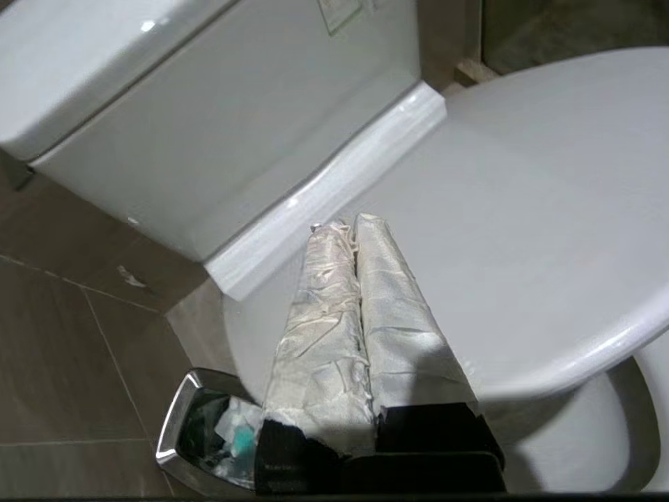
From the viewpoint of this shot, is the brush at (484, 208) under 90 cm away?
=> I can't answer that: there isn't a brush in the photo.
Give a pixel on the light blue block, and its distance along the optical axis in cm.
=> I can't tell, because I don't see any light blue block.
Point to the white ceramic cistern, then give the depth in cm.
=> (174, 118), 41.5 cm
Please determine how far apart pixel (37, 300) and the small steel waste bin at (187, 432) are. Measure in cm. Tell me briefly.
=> 33.5 cm
